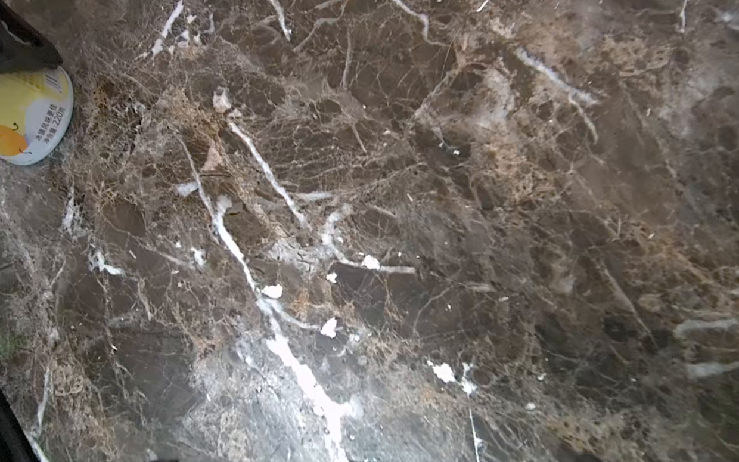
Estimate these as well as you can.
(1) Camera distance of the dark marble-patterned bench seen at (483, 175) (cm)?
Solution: 20.5 cm
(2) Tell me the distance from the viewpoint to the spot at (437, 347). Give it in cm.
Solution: 19.6 cm
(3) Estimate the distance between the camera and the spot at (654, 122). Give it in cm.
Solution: 18.9 cm
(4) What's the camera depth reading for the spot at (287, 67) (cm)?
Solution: 24.8 cm
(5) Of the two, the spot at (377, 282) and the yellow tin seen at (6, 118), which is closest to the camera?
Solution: the spot at (377, 282)
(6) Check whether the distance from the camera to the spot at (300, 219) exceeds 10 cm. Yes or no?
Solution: yes
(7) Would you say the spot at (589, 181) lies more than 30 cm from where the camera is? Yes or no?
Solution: no
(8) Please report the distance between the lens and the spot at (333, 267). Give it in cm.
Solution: 21.8 cm
